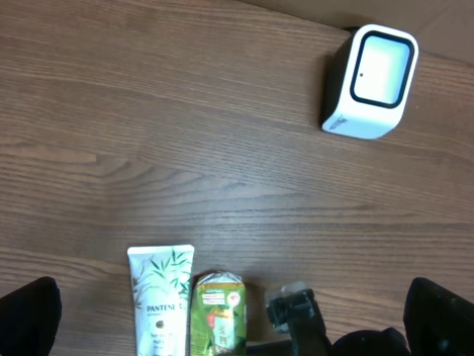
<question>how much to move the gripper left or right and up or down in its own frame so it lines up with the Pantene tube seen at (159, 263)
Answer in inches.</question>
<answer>left: 3.1, down: 7.2</answer>
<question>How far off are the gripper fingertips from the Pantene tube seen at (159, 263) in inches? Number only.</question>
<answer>12.0</answer>
